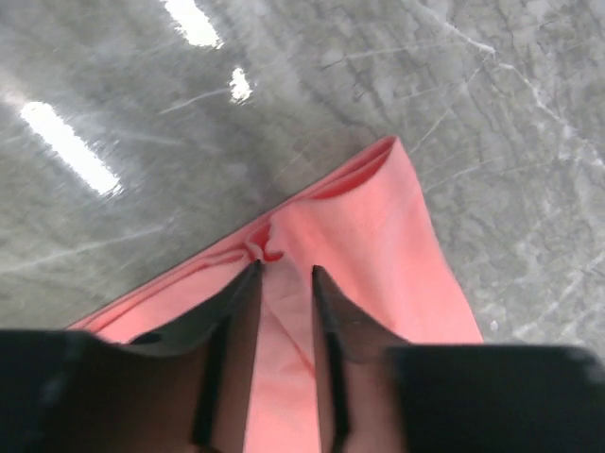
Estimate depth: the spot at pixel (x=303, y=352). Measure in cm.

20.9 cm or so.

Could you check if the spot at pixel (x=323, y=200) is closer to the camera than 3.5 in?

nope

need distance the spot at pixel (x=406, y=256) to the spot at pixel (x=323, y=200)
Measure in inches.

Somewhere around 2.4 in.

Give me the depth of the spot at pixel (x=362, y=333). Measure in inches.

About 3.2 in from the camera.

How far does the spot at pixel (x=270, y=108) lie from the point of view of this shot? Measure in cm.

About 16.3 cm from the camera.

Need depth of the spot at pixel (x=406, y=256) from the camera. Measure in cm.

The camera is 20.5 cm from the spot at pixel (x=406, y=256).

